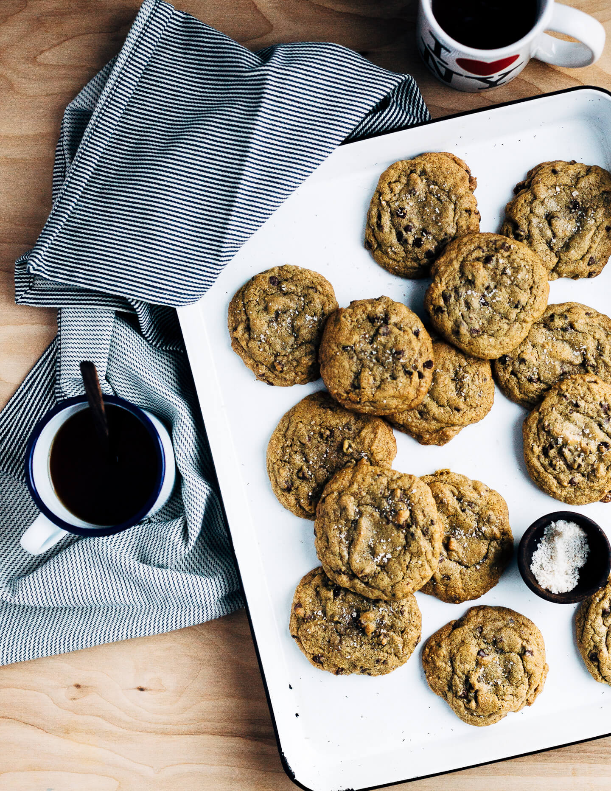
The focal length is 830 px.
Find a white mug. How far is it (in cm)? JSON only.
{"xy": [45, 489], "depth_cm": 50.8}
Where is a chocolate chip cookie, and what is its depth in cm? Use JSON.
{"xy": [377, 531], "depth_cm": 51.4}
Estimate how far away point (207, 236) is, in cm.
53.3
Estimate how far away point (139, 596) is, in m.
0.576
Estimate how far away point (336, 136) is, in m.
0.534
